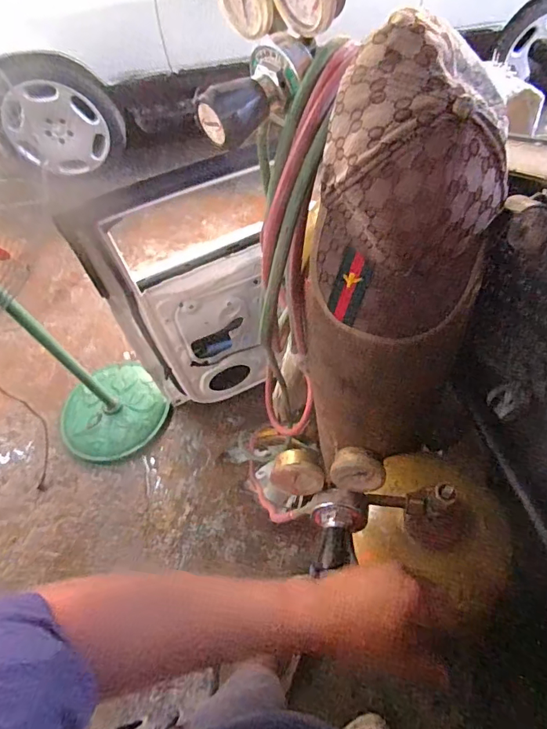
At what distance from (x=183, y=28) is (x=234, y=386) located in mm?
1757

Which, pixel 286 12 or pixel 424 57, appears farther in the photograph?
pixel 286 12

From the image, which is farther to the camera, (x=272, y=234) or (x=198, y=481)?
(x=198, y=481)

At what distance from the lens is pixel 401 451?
75.5 cm

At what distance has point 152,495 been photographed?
164.6cm

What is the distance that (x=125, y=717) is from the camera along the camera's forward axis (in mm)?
978

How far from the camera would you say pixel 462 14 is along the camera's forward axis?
2.043 metres

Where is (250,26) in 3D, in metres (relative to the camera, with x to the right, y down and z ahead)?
(-0.021, -0.321, 0.429)

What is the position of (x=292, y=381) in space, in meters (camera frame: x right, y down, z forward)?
(0.046, 0.037, 1.063)

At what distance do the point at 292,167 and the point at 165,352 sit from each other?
1033 millimetres

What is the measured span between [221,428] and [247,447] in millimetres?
321

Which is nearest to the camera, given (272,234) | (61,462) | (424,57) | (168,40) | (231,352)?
(424,57)

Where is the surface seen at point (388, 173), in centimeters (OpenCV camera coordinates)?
(8.2, -13.7, 31.8)

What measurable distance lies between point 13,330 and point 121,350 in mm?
433

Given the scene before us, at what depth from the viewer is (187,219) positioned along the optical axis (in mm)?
2253

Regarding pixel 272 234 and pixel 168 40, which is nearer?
pixel 272 234

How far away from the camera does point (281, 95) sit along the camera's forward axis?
0.417 meters

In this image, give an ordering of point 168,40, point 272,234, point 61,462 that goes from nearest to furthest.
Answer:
point 272,234 → point 61,462 → point 168,40

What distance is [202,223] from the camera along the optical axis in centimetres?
226.6

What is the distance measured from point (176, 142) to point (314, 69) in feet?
8.200

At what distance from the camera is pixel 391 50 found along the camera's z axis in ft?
0.978

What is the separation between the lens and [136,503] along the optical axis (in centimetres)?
164.6

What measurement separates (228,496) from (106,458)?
47.3 cm
